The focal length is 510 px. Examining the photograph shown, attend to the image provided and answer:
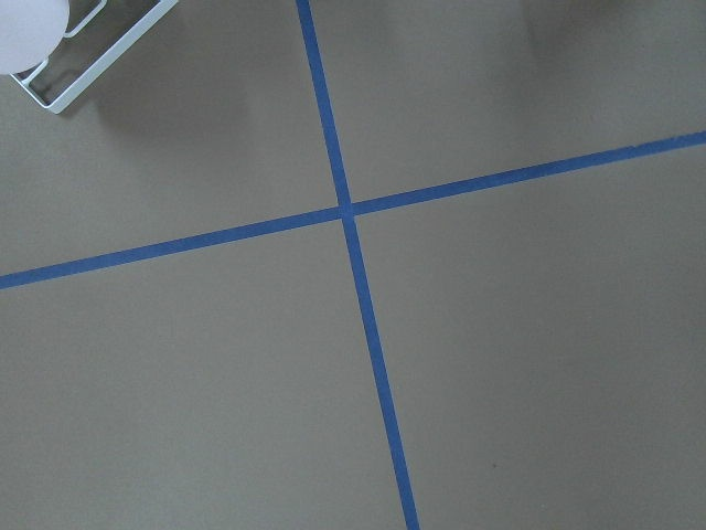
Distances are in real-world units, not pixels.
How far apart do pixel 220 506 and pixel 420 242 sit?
0.841 feet

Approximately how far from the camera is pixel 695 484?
40.2cm

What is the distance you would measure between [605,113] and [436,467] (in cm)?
30.6

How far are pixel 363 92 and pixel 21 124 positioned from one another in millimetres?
264

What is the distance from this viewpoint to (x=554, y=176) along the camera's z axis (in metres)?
0.40

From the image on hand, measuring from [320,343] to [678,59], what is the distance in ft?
1.18

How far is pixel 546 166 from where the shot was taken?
39.9cm

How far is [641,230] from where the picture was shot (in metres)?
0.40

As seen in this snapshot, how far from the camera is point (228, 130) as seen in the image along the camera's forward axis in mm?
395

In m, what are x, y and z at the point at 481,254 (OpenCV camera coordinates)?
(0.099, -0.011, 0.399)

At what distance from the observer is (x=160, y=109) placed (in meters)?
0.39

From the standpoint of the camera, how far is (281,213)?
1.299 ft

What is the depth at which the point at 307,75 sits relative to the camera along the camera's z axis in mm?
396

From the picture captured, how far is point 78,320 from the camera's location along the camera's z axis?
1.291 ft

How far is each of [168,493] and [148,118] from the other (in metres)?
0.29

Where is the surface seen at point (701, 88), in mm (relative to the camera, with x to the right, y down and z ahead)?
(273, -141, 401)

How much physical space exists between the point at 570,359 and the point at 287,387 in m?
0.22

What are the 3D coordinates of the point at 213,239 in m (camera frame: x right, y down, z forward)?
(-0.108, -0.022, 0.395)
